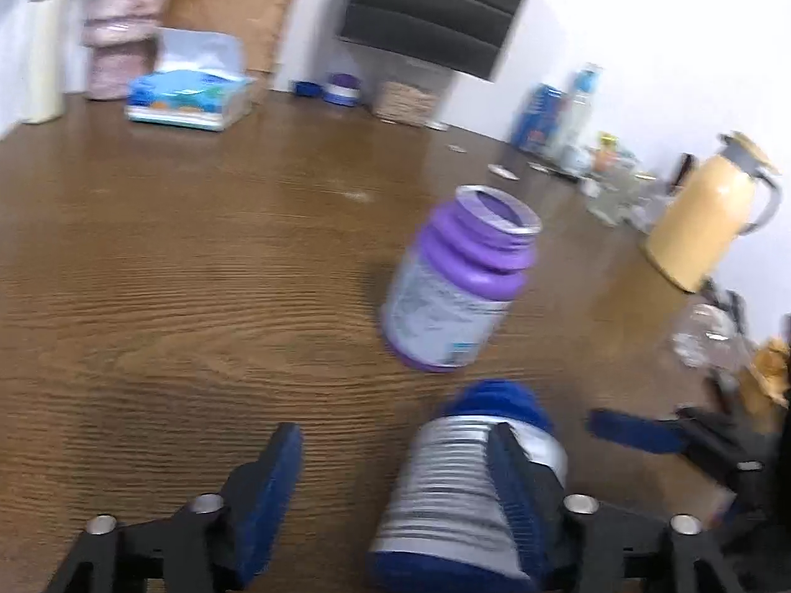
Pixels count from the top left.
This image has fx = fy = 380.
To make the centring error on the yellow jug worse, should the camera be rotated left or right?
left

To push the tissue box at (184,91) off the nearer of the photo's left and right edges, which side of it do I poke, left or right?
right

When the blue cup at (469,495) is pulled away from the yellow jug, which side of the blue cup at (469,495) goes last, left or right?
right

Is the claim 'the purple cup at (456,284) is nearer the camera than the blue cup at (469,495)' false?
yes

